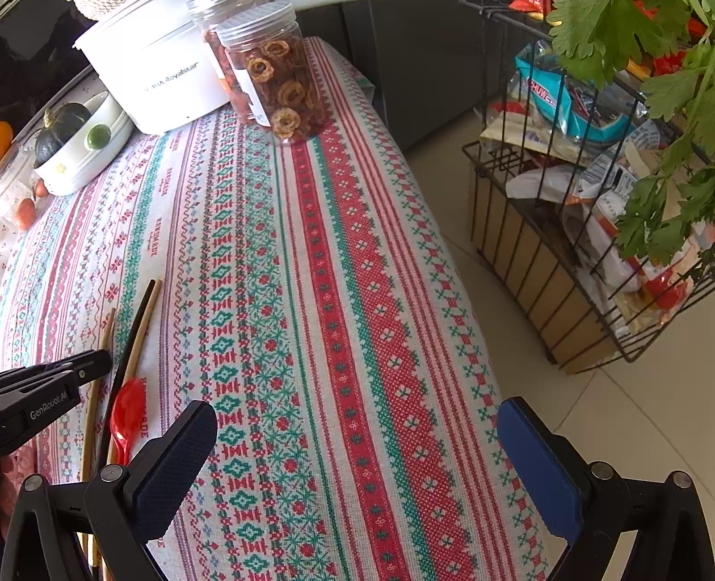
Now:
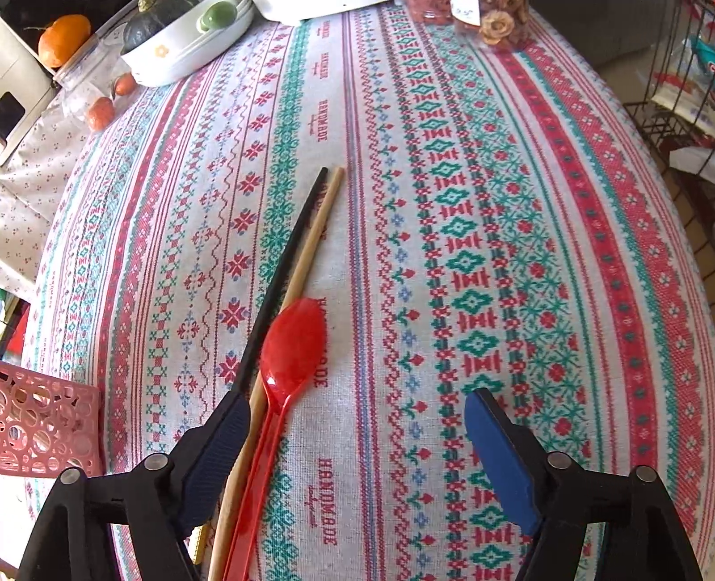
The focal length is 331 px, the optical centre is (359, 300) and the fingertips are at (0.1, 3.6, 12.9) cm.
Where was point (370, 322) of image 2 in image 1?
[168, 392]
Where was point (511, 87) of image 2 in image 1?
[291, 190]
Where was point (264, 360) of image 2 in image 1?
[114, 419]
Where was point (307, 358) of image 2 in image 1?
[136, 418]
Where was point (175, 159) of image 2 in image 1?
[72, 269]
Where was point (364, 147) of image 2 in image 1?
[176, 259]
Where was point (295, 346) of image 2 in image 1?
[130, 410]
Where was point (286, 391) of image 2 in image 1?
[127, 441]
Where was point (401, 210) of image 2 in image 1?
[189, 309]
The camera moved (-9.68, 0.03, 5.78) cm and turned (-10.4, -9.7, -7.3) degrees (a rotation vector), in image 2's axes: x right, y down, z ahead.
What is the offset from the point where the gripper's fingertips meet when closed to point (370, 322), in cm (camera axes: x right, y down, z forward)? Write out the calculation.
Match in image 1: (168, 392)
Lens distortion: too large to triangulate
Depth by eye: about 14.4 cm
Right of the camera = (x - centre x) * depth / focal length = (370 - 359) * 14.4 / 331 = 0.5 cm
Down from the camera = (y - centre y) * depth / focal length = (322 - 300) * 14.4 / 331 = 1.0 cm
Offset = (right, down, depth) - fingertips = (0.5, 1.0, 14.4) - (0.1, 3.6, 12.9) = (0.4, -2.6, 1.5) cm
Would the fingertips close on that exact spot? no
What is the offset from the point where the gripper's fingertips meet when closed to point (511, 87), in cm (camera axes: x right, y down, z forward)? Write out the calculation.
Match in image 1: (291, 190)
Lens distortion: too large to triangulate
Depth by eye: about 16.5 cm
Right of the camera: about 9.9 cm
Down from the camera: about -13.9 cm
Offset = (right, down, depth) - fingertips = (9.9, -13.9, 16.5) - (0.1, 3.6, 12.9) = (9.8, -17.5, 3.6) cm
Would the fingertips close on that exact spot? no
